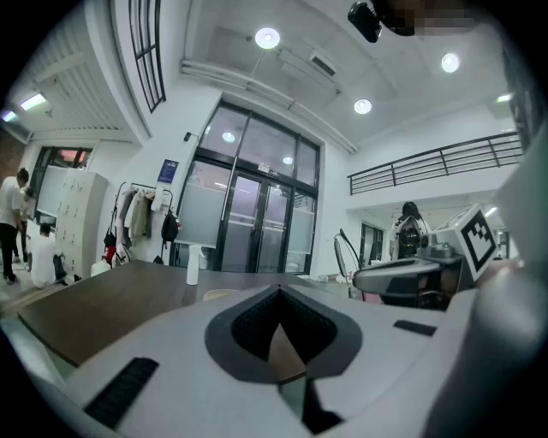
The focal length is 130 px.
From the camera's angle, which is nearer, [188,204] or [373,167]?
[188,204]

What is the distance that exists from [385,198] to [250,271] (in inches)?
159.47

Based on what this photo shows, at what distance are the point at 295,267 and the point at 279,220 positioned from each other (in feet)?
4.608

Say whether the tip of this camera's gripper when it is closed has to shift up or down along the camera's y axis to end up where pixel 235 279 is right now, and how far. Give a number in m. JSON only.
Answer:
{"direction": "down", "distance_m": 0.318}

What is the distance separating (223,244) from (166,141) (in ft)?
8.108

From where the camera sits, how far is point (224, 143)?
275.6 cm

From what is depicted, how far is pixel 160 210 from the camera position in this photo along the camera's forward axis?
1.836 meters

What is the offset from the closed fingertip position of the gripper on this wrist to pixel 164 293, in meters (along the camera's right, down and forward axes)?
(-0.450, 0.242, 0.267)

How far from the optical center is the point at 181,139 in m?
2.051

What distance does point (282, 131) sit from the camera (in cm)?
352.5

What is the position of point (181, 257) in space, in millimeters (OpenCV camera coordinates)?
(-1969, 783, 2305)

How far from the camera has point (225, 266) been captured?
2.623m

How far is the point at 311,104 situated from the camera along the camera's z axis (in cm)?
304.5

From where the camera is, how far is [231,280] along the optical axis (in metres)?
0.721

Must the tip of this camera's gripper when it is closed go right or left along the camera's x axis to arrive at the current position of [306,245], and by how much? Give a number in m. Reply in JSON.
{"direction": "right", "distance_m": 0.848}

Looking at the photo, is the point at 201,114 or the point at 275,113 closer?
the point at 201,114

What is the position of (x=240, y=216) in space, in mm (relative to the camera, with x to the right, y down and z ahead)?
(-806, -64, 2834)

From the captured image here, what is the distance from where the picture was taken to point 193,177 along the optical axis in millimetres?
2439

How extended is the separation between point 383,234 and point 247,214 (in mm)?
7101

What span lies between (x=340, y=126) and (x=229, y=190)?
163.45 inches

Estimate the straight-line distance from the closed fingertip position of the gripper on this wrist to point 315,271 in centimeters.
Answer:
375.9

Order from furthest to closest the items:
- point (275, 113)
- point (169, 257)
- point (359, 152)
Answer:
point (359, 152) → point (275, 113) → point (169, 257)

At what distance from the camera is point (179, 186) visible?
80.87 inches

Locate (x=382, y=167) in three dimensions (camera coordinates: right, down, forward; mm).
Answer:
(3275, -1627, 3181)

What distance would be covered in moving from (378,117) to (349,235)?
3.977 metres

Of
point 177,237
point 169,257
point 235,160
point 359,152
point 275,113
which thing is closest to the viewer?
point 169,257

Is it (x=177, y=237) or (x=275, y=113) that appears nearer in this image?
(x=177, y=237)
